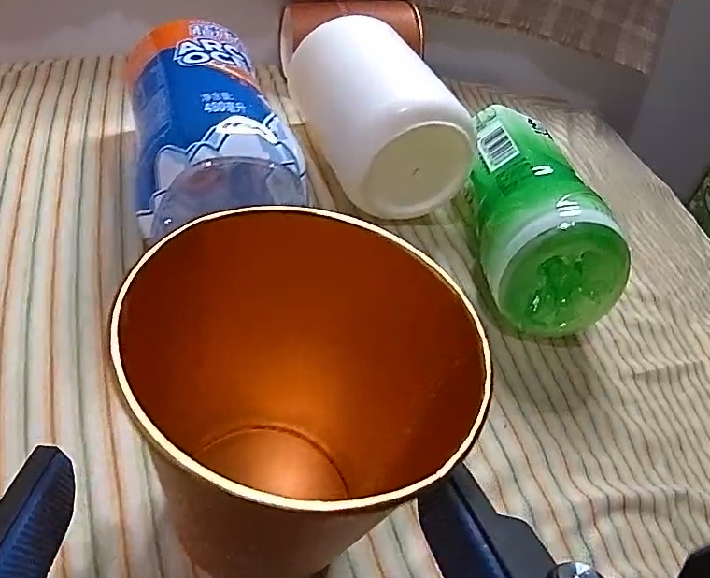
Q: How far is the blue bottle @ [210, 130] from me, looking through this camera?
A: roughly 184mm
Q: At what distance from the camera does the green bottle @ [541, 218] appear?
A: roughly 226mm
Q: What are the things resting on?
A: They are on a pale cloth with coloured stripes.
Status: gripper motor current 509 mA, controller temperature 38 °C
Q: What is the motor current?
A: 509 mA
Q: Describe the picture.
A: An open copper-coloured cup stands between dark gripper fingers, with a blue-labelled bottle, a white container, a green bottle and another copper-coloured object lying behind it on striped cloth.
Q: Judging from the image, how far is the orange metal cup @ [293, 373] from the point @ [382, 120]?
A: roughly 136mm
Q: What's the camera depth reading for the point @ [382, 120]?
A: roughly 243mm
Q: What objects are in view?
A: Copper-coloured cups, two plastic bottles, a white container and gripper fingers
